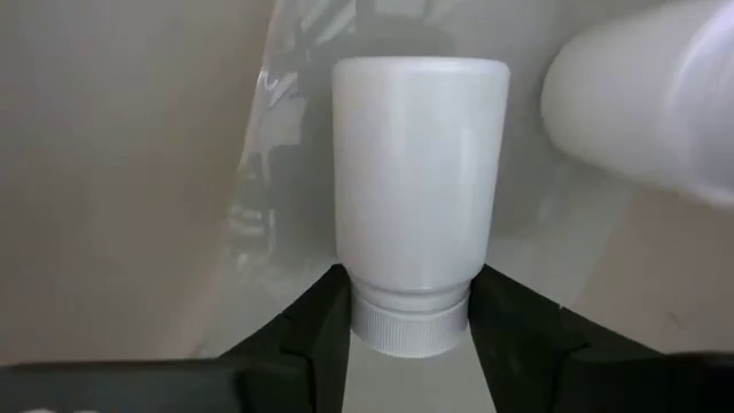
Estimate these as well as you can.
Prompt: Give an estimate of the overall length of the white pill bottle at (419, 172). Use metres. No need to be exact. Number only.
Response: 0.07

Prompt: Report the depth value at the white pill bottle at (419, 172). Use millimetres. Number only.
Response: 79

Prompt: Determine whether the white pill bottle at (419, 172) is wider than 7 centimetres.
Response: no

